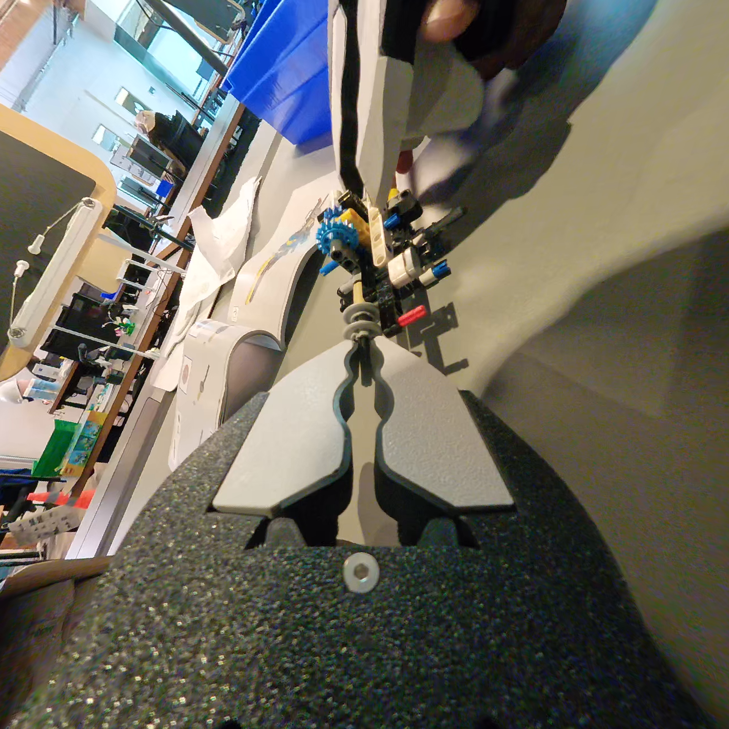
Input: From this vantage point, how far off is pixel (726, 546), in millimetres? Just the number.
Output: 77
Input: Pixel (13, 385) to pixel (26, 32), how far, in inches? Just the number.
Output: 215.6
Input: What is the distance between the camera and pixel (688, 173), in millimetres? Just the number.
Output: 110
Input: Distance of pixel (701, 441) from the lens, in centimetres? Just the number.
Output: 8.6
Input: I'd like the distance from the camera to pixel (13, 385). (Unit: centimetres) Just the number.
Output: 295.0
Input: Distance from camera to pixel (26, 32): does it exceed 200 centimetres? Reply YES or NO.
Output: YES
